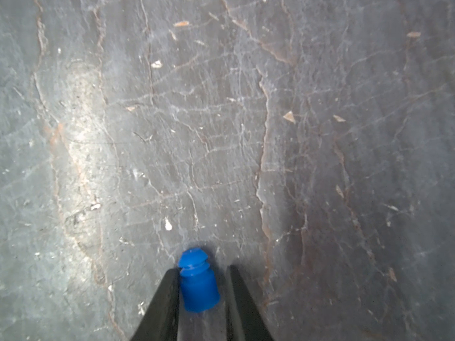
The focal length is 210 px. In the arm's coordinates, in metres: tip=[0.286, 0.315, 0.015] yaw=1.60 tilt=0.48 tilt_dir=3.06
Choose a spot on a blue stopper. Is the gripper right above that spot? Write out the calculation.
Blue stopper: at (196, 281)
Going straight down, the gripper lands at: (200, 285)
Error right in the image ≈ -0.002 m
Error up in the image ≈ 0.004 m
Image right, in the arm's axes = (cos(yaw), sin(yaw)) = (cos(1.60), sin(1.60)) = (-0.029, 1.000)
Image up, in the arm's axes = (-sin(yaw), cos(yaw)) = (-1.000, -0.029)
Move = error right × image right + error up × image up = -0.002 × (-0.029, 1.000) + 0.004 × (-1.000, -0.029) = (-0.004, -0.002) m
New position = tip + move = (0.286, 0.315) + (-0.004, -0.002) = (0.282, 0.313) m
Length of the move = √((-0.004)² + (-0.002)²) = 0.004 m
Lined up (within 0.02 m)? 0.004 < 0.02, so yes
